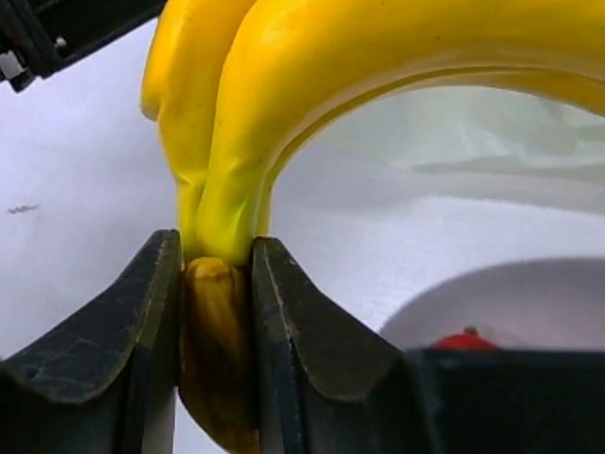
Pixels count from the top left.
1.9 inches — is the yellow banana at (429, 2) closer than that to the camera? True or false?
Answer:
False
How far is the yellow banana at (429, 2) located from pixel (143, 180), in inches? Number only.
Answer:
13.6
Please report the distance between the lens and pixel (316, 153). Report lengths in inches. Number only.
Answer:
15.8
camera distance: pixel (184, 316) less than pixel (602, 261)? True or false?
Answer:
True
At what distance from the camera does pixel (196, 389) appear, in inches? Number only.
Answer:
5.0
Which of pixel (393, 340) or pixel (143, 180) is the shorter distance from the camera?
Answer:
pixel (393, 340)
